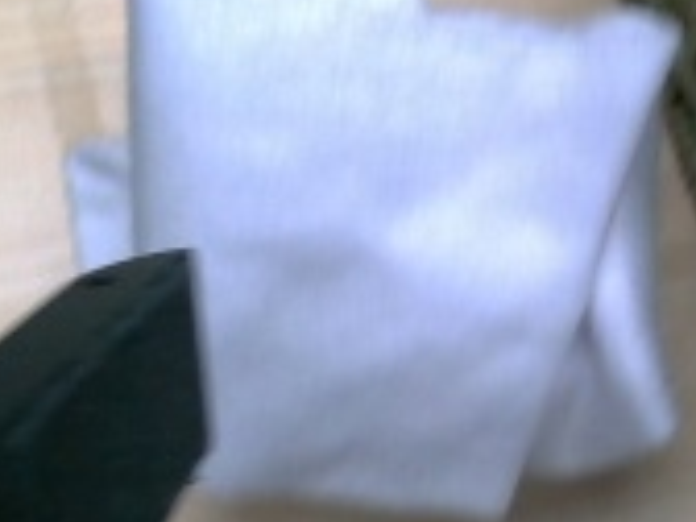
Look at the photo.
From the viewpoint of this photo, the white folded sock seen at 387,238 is 5.2 inches away.
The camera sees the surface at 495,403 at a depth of 5.4 inches.
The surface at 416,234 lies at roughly 5.2 inches from the camera.
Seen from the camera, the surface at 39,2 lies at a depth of 8.7 inches.
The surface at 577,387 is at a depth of 5.5 inches.
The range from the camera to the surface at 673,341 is 7.3 inches.
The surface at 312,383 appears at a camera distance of 5.5 inches.
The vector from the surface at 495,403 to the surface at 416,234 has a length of 1.1 inches.
